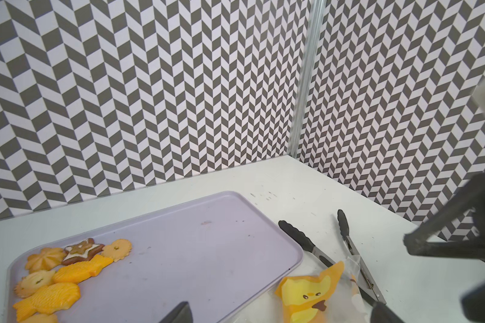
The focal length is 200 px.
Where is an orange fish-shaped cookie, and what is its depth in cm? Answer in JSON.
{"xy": [53, 298], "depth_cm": 26.1}
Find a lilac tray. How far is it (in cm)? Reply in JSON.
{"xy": [210, 255], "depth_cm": 36.7}
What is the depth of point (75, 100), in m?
0.395
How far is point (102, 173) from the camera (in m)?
0.471
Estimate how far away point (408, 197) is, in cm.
61.4
